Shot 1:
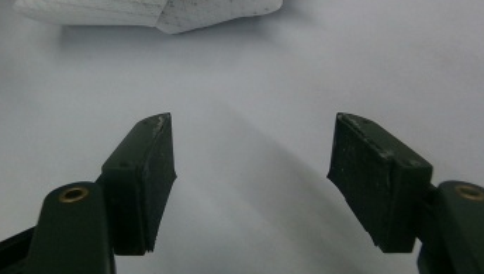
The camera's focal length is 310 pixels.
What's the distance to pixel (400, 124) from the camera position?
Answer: ~13.8 centimetres.
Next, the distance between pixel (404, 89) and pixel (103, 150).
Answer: ~15.0 centimetres.
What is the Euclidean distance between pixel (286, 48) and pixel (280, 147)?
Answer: ~5.9 centimetres.
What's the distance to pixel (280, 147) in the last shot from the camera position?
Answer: ~14.0 centimetres.
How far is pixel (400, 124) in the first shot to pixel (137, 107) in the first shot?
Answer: ~12.9 centimetres.
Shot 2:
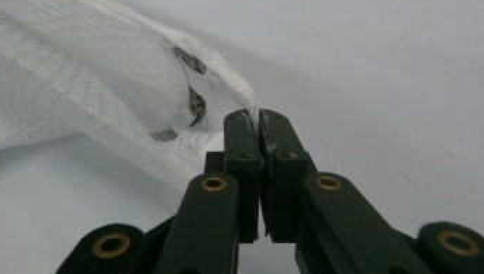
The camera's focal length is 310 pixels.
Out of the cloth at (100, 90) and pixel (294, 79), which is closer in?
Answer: The cloth at (100, 90).
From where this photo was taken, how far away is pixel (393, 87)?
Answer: ~17.5 centimetres.
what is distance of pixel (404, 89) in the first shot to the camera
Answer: ~14.5 centimetres.
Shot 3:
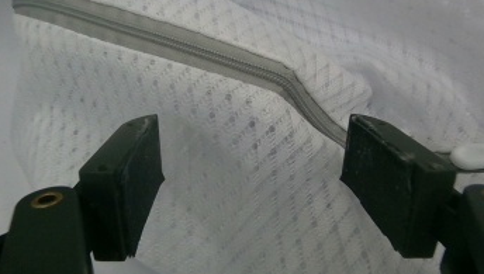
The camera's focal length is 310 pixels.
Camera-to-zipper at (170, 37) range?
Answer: ~13.8 centimetres.
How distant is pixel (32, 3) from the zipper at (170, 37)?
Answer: ~7.9 centimetres.
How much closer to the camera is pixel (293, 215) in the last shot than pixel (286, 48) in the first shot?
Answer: 5.1 centimetres.
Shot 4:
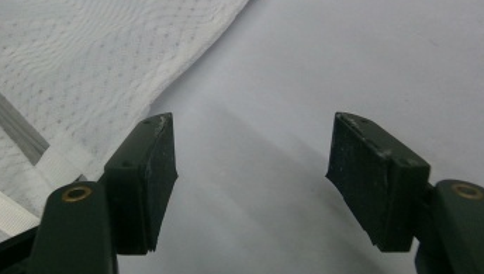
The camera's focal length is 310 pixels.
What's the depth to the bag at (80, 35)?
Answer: ~17.5 centimetres.
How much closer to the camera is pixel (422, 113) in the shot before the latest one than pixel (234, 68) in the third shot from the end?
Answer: 7.0 centimetres.
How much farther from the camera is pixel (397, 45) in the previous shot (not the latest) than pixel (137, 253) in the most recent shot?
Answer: 8.5 centimetres.
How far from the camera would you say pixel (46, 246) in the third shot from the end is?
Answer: ~17.5 centimetres.
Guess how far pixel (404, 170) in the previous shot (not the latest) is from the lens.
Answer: ~7.4 centimetres.
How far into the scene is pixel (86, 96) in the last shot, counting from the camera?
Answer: ~15.3 centimetres.
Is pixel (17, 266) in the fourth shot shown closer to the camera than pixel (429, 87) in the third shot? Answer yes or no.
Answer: Yes.
